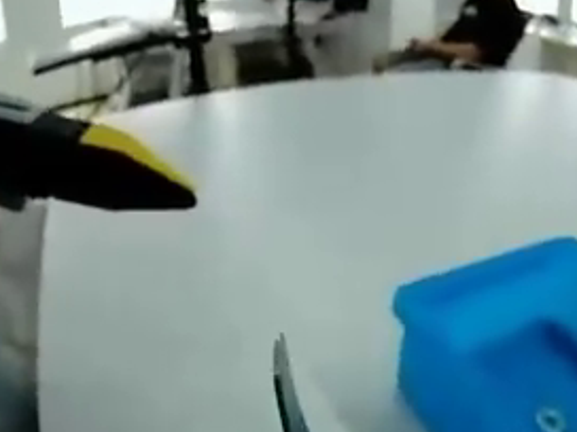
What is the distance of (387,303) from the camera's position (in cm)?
25.0

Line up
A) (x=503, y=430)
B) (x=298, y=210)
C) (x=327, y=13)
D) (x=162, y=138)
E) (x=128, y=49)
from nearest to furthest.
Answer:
(x=503, y=430), (x=298, y=210), (x=162, y=138), (x=128, y=49), (x=327, y=13)

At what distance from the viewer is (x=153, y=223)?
0.345 meters

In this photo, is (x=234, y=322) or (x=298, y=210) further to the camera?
(x=298, y=210)

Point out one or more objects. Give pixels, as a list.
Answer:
- tweezers (293, 416)

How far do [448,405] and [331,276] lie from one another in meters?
0.132

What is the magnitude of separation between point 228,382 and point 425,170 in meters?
0.294

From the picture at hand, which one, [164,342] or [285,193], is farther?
[285,193]

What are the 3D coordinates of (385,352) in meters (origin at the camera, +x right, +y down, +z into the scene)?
(0.049, 0.069, 0.217)

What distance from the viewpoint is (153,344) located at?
22.8 cm

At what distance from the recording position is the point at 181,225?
0.338 metres

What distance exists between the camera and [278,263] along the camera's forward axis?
0.291m

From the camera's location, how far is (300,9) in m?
2.101

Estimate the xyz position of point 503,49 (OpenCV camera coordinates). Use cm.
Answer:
(98.0, -79.4, 181.4)

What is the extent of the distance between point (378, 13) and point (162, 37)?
3.775 meters

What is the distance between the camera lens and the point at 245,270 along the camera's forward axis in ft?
0.934

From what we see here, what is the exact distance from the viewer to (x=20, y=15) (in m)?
3.092

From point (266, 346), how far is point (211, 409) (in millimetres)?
48
